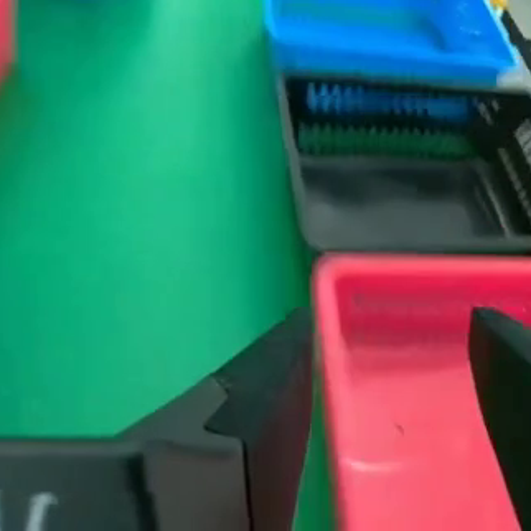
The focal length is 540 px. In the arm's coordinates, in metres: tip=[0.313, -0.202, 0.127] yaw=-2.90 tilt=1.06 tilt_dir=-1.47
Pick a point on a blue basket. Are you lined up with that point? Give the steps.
Blue basket: at (376, 10)
Going straight down, the gripper lands at: (284, 488)
Offset right in the picture ~ 0.040 m
Offset up in the picture ~ 0.320 m
Picture right, in the arm's axes = (cos(yaw), sin(yaw)) = (cos(-2.90), sin(-2.90)) = (-0.971, -0.239)
Picture up, in the arm's axes = (-sin(yaw), cos(yaw)) = (0.239, -0.971)
Move = offset right * picture right + offset up * picture up = 0.040 * (-0.971, -0.239) + 0.320 * (0.239, -0.971) = (0.038, -0.320) m
New position = tip + move = (0.313, -0.202) + (0.038, -0.320) = (0.351, -0.522) m
Distance to move = sqrt(0.038**2 + (-0.320)**2) = 0.322 m
Lined up (within 0.02 m)? 0.322 >= 0.02, so no
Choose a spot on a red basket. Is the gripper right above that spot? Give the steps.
Red basket: at (413, 457)
Going straight down, the gripper lands at: (284, 488)
Offset right in the picture ~ 0.049 m
Offset up in the picture ~ 0.013 m
Picture right, in the arm's axes = (cos(yaw), sin(yaw)) = (cos(-2.90), sin(-2.90)) = (-0.971, -0.239)
Picture up, in the arm's axes = (-sin(yaw), cos(yaw)) = (0.239, -0.971)
Move = offset right * picture right + offset up * picture up = 0.049 * (-0.971, -0.239) + 0.013 * (0.239, -0.971) = (-0.044, -0.024) m
New position = tip + move = (0.313, -0.202) + (-0.044, -0.024) = (0.269, -0.226) m
Distance to move = sqrt((-0.044)**2 + (-0.024)**2) = 0.050 m
Lined up (within 0.02 m)? 0.050 >= 0.02, so no
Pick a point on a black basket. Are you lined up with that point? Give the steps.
Black basket: at (434, 173)
Going straight down, the gripper lands at: (284, 488)
Offset right in the picture ~ 0.076 m
Offset up in the picture ~ 0.178 m
Picture right, in the arm's axes = (cos(yaw), sin(yaw)) = (cos(-2.90), sin(-2.90)) = (-0.971, -0.239)
Picture up, in the arm's axes = (-sin(yaw), cos(yaw)) = (0.239, -0.971)
Move = offset right * picture right + offset up * picture up = 0.076 * (-0.971, -0.239) + 0.178 * (0.239, -0.971) = (-0.031, -0.191) m
New position = tip + move = (0.313, -0.202) + (-0.031, -0.191) = (0.282, -0.393) m
Distance to move = sqrt((-0.031)**2 + (-0.191)**2) = 0.193 m
Lined up (within 0.02 m)? 0.193 >= 0.02, so no
